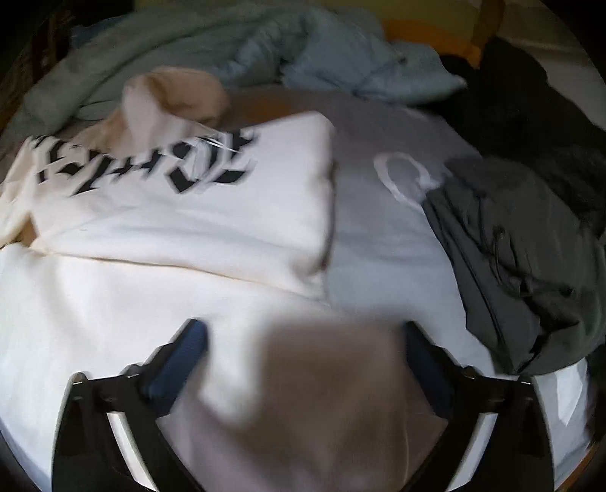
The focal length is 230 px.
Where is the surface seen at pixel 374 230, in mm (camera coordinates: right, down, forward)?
(61, -23, 193)

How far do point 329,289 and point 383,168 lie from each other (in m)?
0.17

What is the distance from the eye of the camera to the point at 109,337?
97mm

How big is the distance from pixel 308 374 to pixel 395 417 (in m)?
0.05

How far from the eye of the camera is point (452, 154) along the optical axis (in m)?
0.30

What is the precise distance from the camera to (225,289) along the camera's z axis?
0.384 feet

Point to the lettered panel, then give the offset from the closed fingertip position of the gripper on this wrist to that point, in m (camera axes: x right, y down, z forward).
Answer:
(182,204), offset (-0.086, -0.074, 0.019)

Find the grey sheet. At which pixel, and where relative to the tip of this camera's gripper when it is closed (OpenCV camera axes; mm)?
(379, 227), offset (65, -62, 66)

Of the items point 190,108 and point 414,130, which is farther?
point 414,130

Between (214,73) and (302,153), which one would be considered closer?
(302,153)

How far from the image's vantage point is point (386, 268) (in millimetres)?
172

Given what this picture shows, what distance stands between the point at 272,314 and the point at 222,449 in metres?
0.07

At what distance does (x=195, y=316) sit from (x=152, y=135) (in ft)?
0.68

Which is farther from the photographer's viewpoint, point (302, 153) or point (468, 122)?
point (468, 122)

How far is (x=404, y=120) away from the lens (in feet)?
1.16

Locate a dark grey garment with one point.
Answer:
(511, 257)

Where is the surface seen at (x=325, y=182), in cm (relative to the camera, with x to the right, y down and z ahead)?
(1.7, -5.6, 16.8)

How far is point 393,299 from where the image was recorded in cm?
15.8

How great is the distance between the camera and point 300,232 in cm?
14.4

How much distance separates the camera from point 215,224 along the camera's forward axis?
5.53 inches
